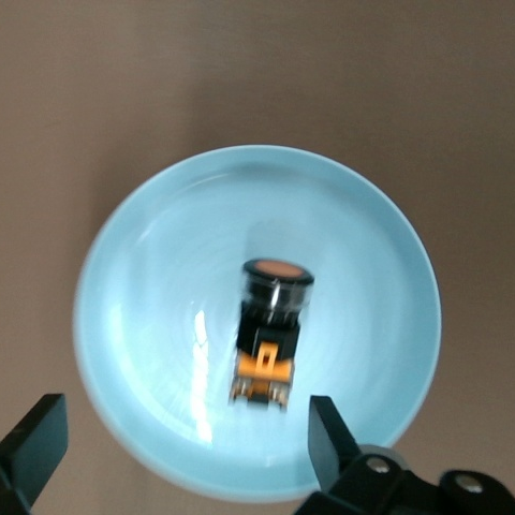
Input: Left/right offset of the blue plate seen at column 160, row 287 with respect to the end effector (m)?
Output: In the left-right direction, the blue plate seen at column 160, row 287 is displaced from the claw by 0.019 m to the left.
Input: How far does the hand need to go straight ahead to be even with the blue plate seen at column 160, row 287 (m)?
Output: The forward offset of the blue plate seen at column 160, row 287 from the gripper's fingertips along the gripper's pointing direction is 0.066 m.
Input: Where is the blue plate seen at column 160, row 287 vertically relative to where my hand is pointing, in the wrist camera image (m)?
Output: In the end effector frame, the vertical misalignment between the approach axis and the blue plate seen at column 160, row 287 is 0.043 m up.
